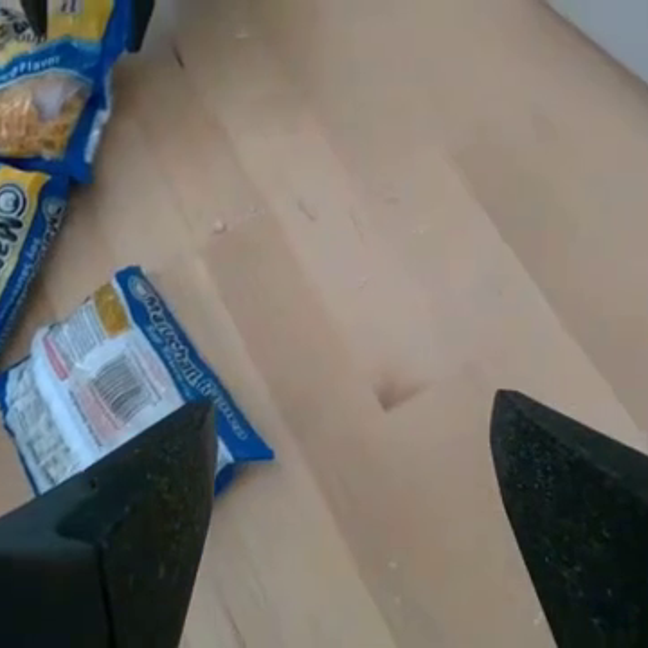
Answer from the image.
[request] Q: in the gripper's frame, how should the end effector translate to align with the blue-yellow packet at (18, 96)?
Options: right by 18.2 cm and up by 6.2 cm | left by 18.2 cm and down by 6.2 cm | left by 18.2 cm and up by 6.2 cm | right by 18.2 cm and down by 6.2 cm
[reply] left by 18.2 cm and up by 6.2 cm
[request] The blue-yellow packet at (18, 96): still ahead of the fingertips after they advance 20 cm in the direction they face?
Options: Yes | No
[reply] Yes
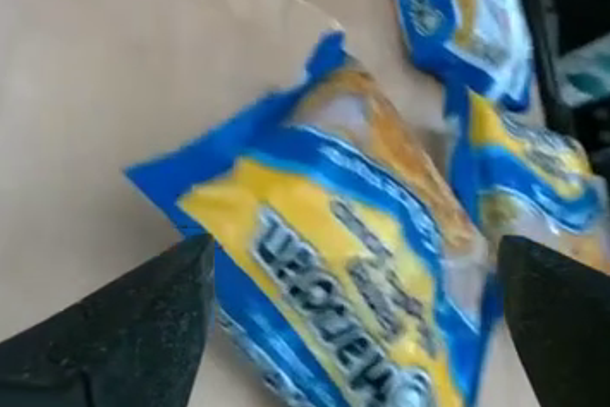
[request] The blue-yellow packet at (353, 265): still ahead of the fingertips after they advance 2 cm in the direction they face?
Options: No | Yes
[reply] Yes
